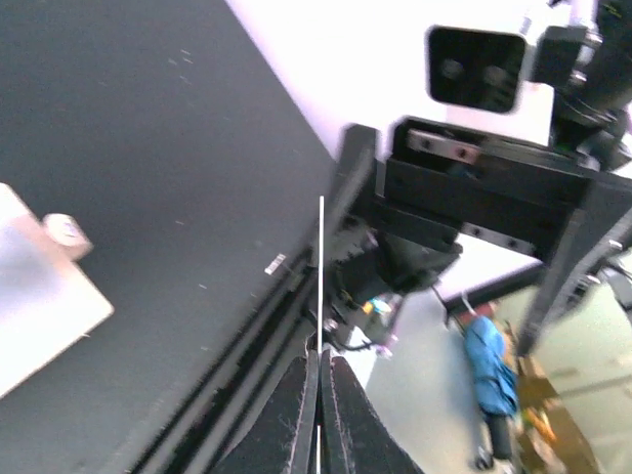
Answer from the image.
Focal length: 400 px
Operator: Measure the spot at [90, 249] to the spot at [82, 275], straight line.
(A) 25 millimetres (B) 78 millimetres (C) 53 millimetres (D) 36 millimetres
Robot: (A) 25 millimetres
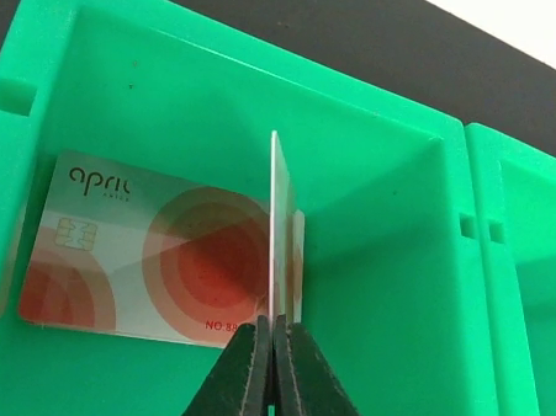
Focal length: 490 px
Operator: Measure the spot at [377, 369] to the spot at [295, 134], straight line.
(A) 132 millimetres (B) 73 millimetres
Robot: (B) 73 millimetres
